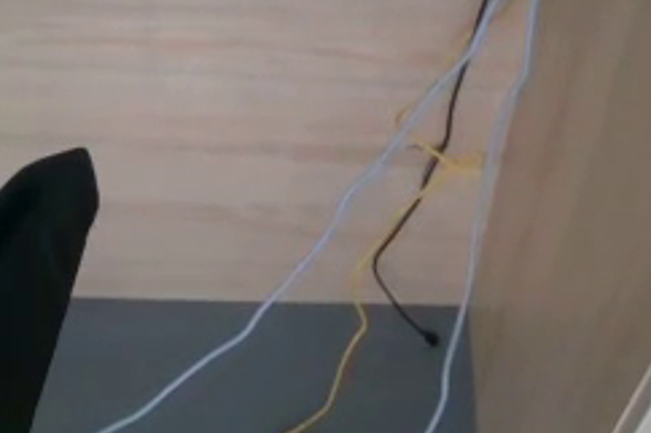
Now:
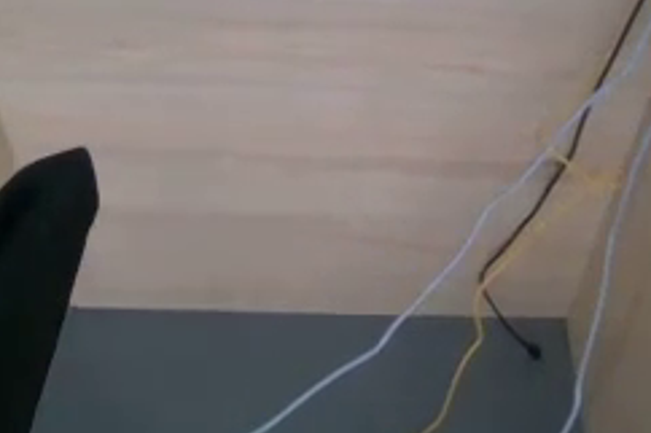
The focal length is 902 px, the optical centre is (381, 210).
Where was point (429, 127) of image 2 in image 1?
[299, 111]
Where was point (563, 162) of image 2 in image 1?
[431, 148]
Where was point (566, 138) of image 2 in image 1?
[426, 122]
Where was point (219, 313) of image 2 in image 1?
[117, 300]
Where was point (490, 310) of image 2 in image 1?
[384, 298]
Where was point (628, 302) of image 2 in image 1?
[502, 286]
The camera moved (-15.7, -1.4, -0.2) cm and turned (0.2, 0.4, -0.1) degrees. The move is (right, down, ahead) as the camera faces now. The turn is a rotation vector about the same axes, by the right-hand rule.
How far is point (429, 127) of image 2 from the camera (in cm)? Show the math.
Match in image 1: (299, 111)
Lens distortion: small
With the camera's turn undone = (299, 111) rotated by (-0.2, -0.4, 0.1) degrees = (293, 114)
Parallax in x = 293 - 429 = -136 px
Pixels from centre = 293 - 381 = -88 px
Depth = (focal length × move right - pixels from centre × move ahead) / parallax = (902 × (-15.7) - (-88) × (-0.2)) / (-136) = (-14161.4 - 17.6) / (-136) = -14179 / (-136) = 104.3 cm
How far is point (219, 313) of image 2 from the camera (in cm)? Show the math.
Match in image 1: (117, 300)
Lens distortion: small
With the camera's turn undone = (117, 300) rotated by (-0.2, -0.4, 0.1) degrees = (110, 303)
Parallax in x = 110 - 219 = -109 px
Pixels from centre = 110 - 381 = -271 px
Depth = (focal length × move right - pixels from centre × move ahead) / parallax = (902 × (-15.7) - (-271) × (-0.2)) / (-109) = (-14161.4 - 54.2) / (-109) = -14215.6 / (-109) = 130.4 cm
